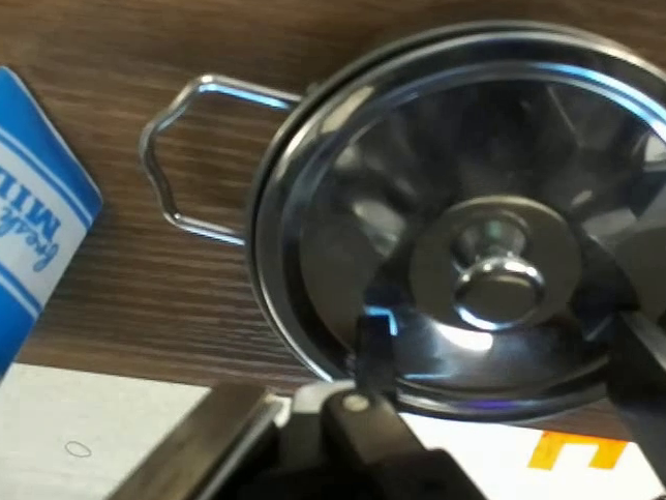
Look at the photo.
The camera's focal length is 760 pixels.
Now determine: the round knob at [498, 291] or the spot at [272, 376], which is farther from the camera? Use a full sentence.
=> Of the round knob at [498, 291] and the spot at [272, 376], the one farther from the camera is the spot at [272, 376].
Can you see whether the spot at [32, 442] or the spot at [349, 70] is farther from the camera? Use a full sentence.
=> Of the spot at [32, 442] and the spot at [349, 70], the more distant from the viewpoint is the spot at [32, 442].
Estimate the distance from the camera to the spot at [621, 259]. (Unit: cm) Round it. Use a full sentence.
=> In this image, the depth of the spot at [621, 259] is roughly 17 cm.
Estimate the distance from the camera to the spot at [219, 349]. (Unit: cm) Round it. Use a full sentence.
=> The camera is separated from the spot at [219, 349] by 24 cm.
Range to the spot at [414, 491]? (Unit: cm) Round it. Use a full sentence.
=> In camera coordinates, the spot at [414, 491] has a depth of 9 cm.
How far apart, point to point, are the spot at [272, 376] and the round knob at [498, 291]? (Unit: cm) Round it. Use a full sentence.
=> The straight-line distance between the spot at [272, 376] and the round knob at [498, 291] is 9 cm.
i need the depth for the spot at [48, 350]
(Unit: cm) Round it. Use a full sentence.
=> The depth of the spot at [48, 350] is 24 cm.
